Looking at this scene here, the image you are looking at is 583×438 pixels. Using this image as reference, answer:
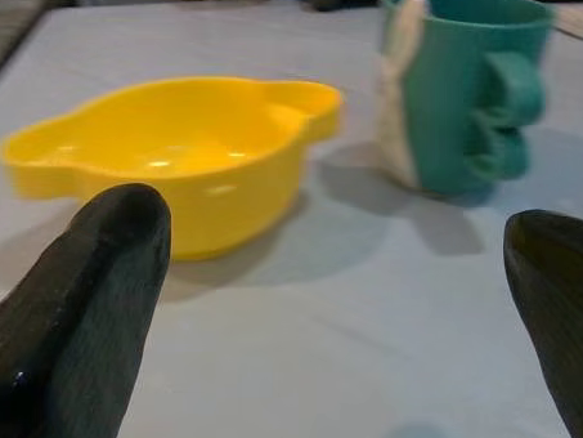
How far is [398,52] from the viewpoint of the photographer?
0.240m

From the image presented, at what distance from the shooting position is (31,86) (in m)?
0.423

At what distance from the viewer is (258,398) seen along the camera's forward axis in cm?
18.1

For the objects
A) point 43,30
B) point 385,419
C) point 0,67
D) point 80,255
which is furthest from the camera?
point 43,30

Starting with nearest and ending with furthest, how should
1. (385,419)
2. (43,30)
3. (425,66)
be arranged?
(385,419) → (425,66) → (43,30)

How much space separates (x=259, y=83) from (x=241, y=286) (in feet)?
0.349

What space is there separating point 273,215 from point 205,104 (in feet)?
0.275

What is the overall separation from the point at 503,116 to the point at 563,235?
142 millimetres

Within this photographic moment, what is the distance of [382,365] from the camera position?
0.628 feet

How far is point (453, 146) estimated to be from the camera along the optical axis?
0.242 metres

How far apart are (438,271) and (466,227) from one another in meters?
0.039

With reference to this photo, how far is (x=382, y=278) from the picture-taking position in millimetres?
228

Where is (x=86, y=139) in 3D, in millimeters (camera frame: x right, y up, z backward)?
(-96, 37, -243)

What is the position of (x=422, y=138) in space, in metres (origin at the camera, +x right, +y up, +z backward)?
(0.063, 0.039, -0.248)

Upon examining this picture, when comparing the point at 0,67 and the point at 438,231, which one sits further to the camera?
the point at 0,67

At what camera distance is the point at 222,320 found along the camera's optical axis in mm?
210

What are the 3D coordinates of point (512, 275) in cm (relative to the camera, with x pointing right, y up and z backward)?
(4.2, -1.1, -9.9)

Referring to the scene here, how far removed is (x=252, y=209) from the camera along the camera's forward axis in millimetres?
211

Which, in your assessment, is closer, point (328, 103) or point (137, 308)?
point (137, 308)

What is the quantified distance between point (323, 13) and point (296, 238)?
17.19 inches

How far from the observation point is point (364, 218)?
0.867ft

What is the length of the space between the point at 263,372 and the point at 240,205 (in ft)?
0.205
